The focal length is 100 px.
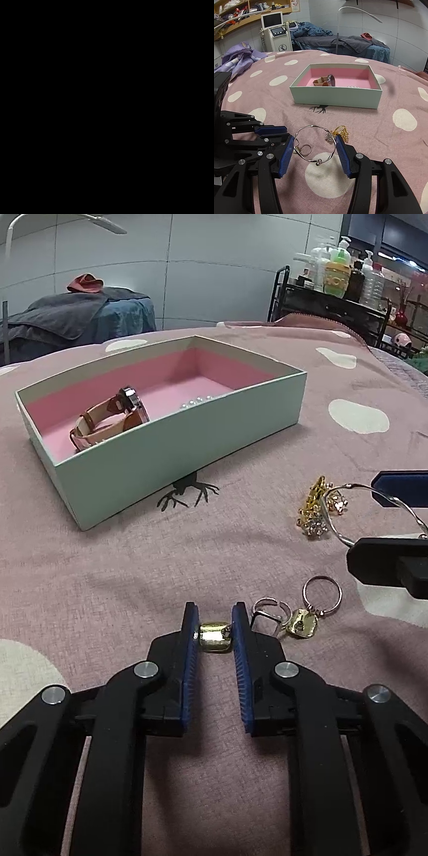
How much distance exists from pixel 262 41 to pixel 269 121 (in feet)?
5.35

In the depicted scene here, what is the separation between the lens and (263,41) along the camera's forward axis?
115.1 centimetres

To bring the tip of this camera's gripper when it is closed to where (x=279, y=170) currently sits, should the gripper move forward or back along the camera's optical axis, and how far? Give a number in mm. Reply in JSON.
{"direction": "back", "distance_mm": 63}

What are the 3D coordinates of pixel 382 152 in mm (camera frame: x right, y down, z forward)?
(97, 69, 125)

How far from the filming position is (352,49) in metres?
0.77

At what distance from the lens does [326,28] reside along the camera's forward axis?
1.73 meters

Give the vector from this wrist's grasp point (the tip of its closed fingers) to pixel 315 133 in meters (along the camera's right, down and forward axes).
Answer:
(-0.004, 0.005, 0.044)

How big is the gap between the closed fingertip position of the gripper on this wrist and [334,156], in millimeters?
40

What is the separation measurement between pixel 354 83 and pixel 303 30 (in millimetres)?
1856

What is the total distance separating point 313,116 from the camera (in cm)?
20.3

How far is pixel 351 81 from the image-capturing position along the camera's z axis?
0.29 m

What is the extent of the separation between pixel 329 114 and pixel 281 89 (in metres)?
0.17

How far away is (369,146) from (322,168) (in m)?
0.08

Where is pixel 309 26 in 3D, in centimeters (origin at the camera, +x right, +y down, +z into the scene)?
(-19.3, -154.5, 146.5)

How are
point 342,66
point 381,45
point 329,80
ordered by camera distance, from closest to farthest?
point 329,80 < point 342,66 < point 381,45

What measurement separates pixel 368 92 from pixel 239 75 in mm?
655

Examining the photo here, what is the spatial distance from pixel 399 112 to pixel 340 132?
152mm

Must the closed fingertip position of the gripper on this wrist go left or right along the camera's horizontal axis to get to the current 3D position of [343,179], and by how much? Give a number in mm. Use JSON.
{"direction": "right", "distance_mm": 36}

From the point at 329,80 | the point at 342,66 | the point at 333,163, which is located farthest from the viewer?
the point at 342,66

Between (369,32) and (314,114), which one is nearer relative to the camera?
(314,114)

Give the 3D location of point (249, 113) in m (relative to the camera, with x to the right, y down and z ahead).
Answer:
(-0.184, 0.015, 0.214)

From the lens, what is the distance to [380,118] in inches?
7.06

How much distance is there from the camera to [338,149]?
0.10 m

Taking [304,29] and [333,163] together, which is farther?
[304,29]

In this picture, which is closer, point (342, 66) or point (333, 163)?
point (333, 163)

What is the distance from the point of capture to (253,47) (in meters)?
1.30

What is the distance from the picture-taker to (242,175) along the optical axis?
4.5 centimetres
